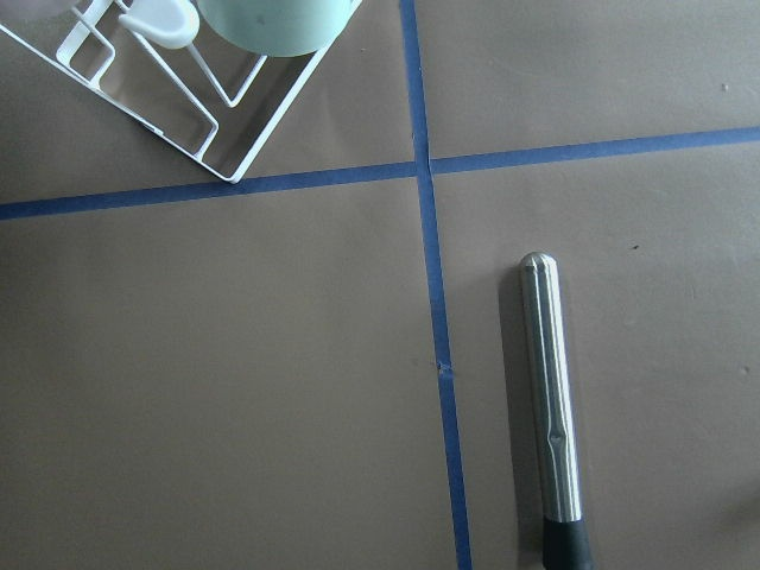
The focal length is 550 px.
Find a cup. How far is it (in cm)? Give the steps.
Pixel: (280, 29)
Opposite edges: (214, 28), (342, 28)
Span in pixels = 342 - 214 = 128 px
Real span: about 6.0 cm
Depth = focal length * real span / span in pixels = 550 * 6.0 / 128 = 25.8 cm
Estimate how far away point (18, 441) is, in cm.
35.6
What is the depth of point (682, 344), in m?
0.372
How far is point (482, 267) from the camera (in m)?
0.364
